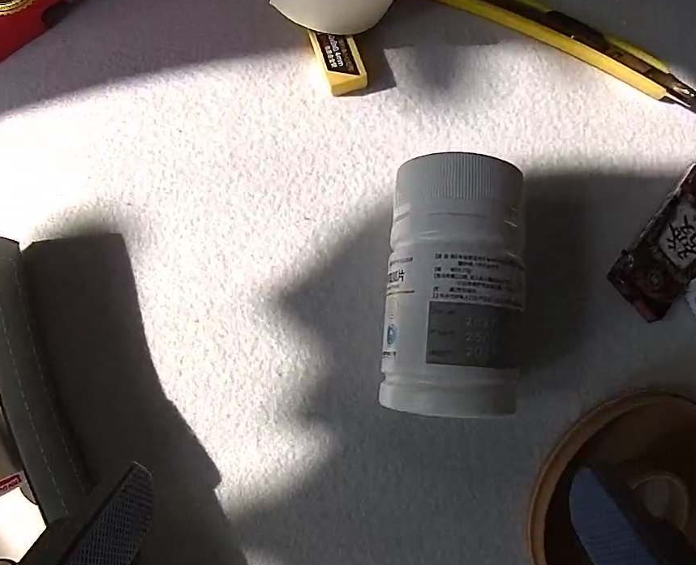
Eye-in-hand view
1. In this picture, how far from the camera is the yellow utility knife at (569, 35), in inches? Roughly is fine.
about 6 inches
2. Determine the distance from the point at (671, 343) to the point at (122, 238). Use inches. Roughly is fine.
about 8 inches
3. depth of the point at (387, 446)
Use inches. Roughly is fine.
about 6 inches
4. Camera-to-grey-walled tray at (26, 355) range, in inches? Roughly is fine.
about 6 inches
